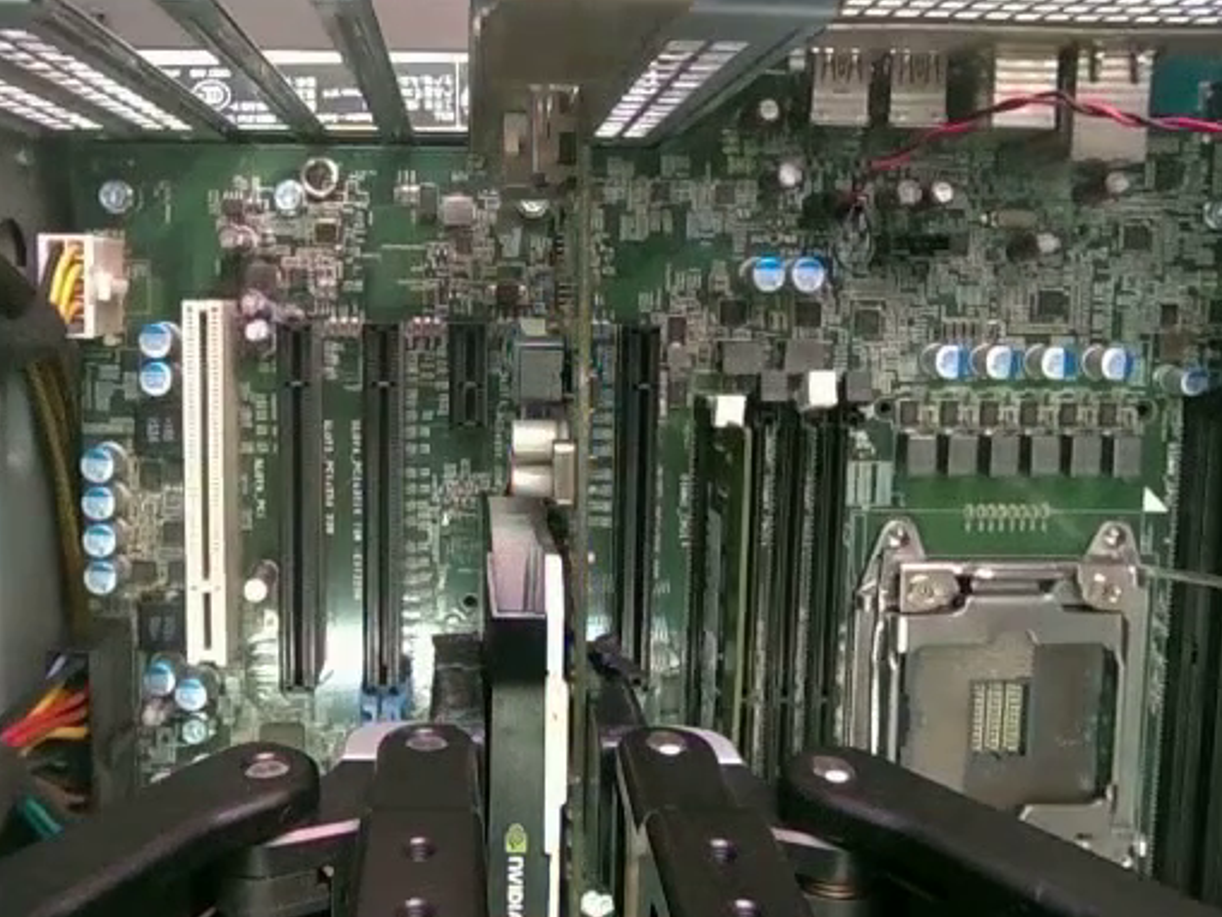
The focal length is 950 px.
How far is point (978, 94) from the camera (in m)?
0.206
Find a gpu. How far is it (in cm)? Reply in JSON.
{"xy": [529, 579], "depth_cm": 13.3}
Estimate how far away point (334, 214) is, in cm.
22.9
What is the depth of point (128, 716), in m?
0.226
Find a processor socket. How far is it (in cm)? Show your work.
Pixel: (995, 702)
Edge pixels: (852, 684), (1144, 694)
Span in pixels = sqrt((1144 - 852)^2 + (694 - 684)^2) = 292 px
Real span ≈ 7.7 cm
Distance from the camera = focal length * real span / span in pixels = 950 * 7.7 / 292 = 25.1 cm
